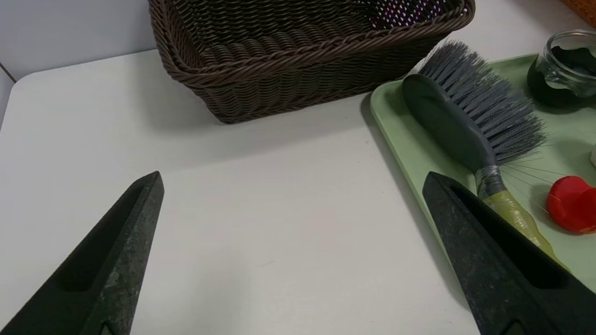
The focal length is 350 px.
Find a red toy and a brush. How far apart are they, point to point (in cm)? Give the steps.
Red toy: pixel (576, 202), depth ≈ 28.9 cm
Brush: pixel (465, 119), depth ≈ 31.5 cm
Gap in the image plane ≈ 10.8 cm
Depth gap = 31.5 - 28.9 = 2.6 cm
Total distance = sqrt(gap in the image plane^2 + depth gap^2) = sqrt(10.8^2 + 2.6^2) = 11.1 cm
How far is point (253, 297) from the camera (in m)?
0.292
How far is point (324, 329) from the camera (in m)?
0.275
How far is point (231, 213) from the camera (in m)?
0.336
